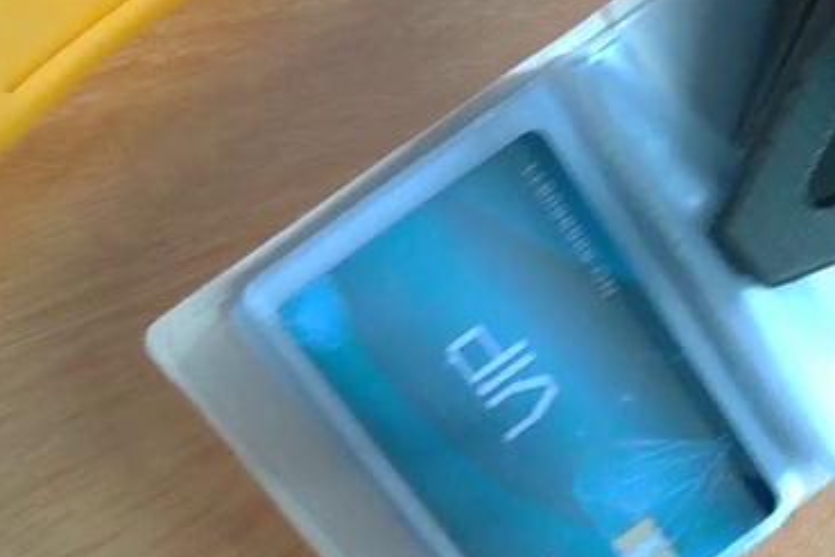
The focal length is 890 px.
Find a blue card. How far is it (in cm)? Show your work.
Pixel: (487, 336)
Edge pixels: (414, 493), (662, 322)
Span in pixels = √((662 − 414)² + (493 − 322)²) = 301 px
Real span ≈ 5.3 cm
Distance = focal length × real span ÷ span in pixels = 890 × 5.3 ÷ 301 = 15.7 cm
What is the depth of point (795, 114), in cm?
14.5
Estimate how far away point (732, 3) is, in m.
0.167
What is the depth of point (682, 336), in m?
0.156
